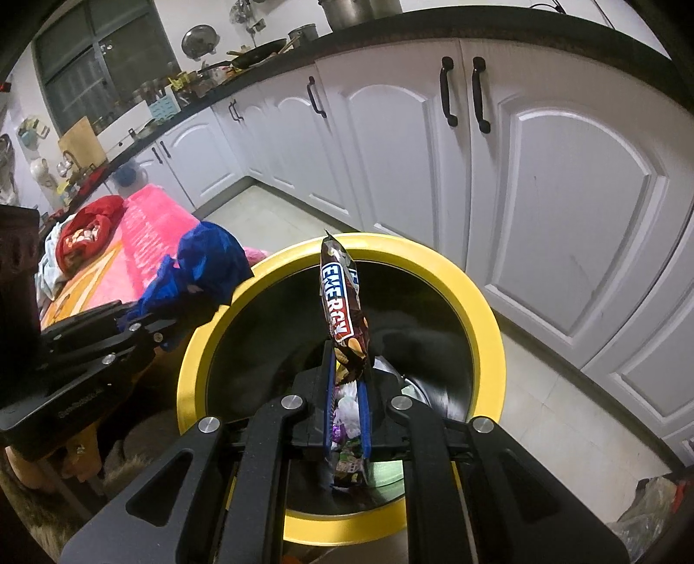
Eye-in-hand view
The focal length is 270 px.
I need to know: is the spot at pixel 476,280 nearer the camera than the spot at pixel 140,437 is? True or false?
Answer: false
I need to know: is the spot at pixel 527,176 nearer the camera than the spot at pixel 497,342 is? True or false?
Answer: false
I need to know: is the spot at pixel 541,273 nearer the camera than the spot at pixel 361,97 is? True or false?
Answer: true
